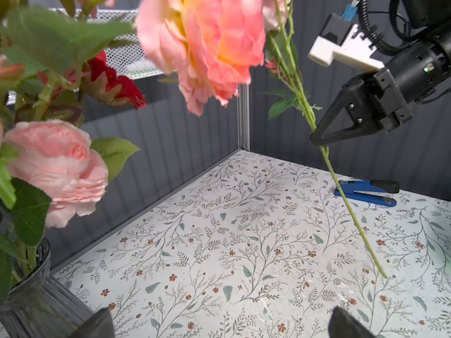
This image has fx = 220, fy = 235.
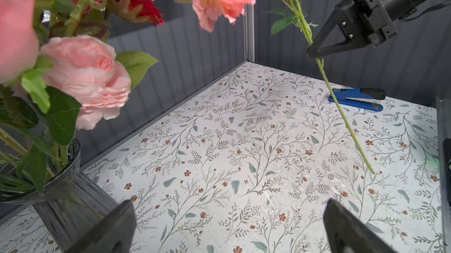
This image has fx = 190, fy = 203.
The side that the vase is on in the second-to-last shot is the left.
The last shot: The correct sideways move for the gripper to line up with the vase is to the left.
